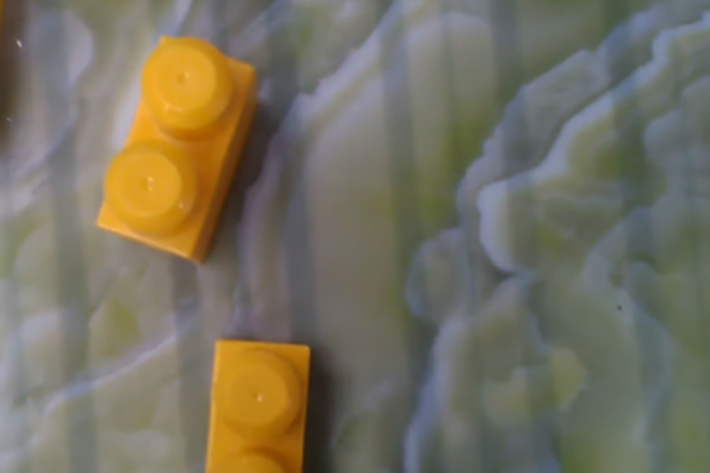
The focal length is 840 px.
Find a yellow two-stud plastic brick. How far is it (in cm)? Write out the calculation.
Location: (262, 371)
Endpoints: (207, 444), (302, 450)
Span in pixels = sqrt((302 - 207)^2 + (450 - 444)^2) = 95 px
Physical span: about 2.9 cm
Distance = focal length * physical span / span in pixels = 840 * 2.9 / 95 = 25.6 cm
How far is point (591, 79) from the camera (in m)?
0.299
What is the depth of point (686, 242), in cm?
29.6
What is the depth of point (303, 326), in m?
0.293
